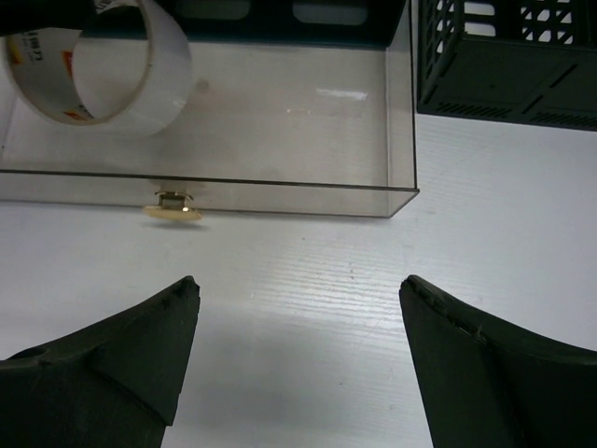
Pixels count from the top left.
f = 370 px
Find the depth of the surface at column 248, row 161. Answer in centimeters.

~30.1 cm

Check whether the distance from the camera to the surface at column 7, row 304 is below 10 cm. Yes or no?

no

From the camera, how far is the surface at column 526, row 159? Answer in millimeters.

~307 mm

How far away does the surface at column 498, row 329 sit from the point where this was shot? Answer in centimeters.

~8.8 cm

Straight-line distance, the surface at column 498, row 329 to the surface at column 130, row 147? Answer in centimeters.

~30.0 cm

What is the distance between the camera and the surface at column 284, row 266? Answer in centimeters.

~28.0 cm

